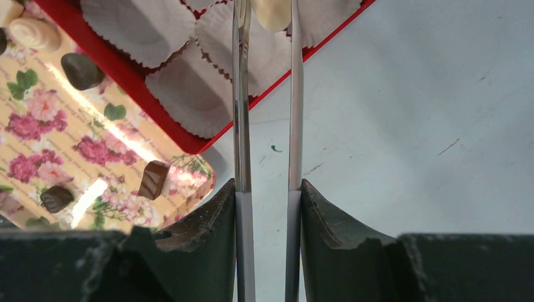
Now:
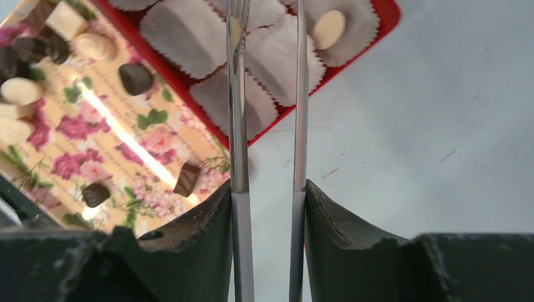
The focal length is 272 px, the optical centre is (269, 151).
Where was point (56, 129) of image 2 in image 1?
[6, 129]
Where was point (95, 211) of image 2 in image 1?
[59, 215]
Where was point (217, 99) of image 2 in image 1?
[177, 90]
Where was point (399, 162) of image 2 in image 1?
[392, 155]
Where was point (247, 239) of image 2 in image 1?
moved
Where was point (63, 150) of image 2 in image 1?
[17, 152]
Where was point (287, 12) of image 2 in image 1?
out of view
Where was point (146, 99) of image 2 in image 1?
[100, 93]
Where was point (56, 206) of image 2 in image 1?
[18, 211]
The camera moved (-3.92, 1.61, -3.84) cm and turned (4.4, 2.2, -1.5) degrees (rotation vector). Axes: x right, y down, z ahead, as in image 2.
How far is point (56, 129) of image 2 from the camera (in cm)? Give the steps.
In image 1: (6, 129)
Lens distortion: small
With the camera's turn undone = (6, 129) rotated by (-4.4, -2.2, 1.5) degrees = (-13, 142)
Disparity in x = -13 - 56 = -69 px
Pixels from centre = -13 - 269 = -282 px
Depth = (focal length * move right - pixels from centre * move ahead) / disparity = (272 * (-3.92) - (-282) * (-3.84)) / (-69) = (-1066.24 - 1082.88) / (-69) = -2149.12 / (-69) = 31.1 cm
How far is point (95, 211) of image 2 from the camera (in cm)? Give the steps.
In image 1: (59, 215)
Lens distortion: small
With the camera's turn undone = (59, 215) rotated by (-4.4, -2.2, 1.5) degrees = (35, 234)
Disparity in x = 35 - 95 = -60 px
Pixels from centre = 35 - 269 = -234 px
Depth = (focal length * move right - pixels from centre * move ahead) / disparity = (272 * (-3.92) - (-234) * (-3.84)) / (-60) = (-1066.24 - 898.56) / (-60) = -1964.8 / (-60) = 32.7 cm
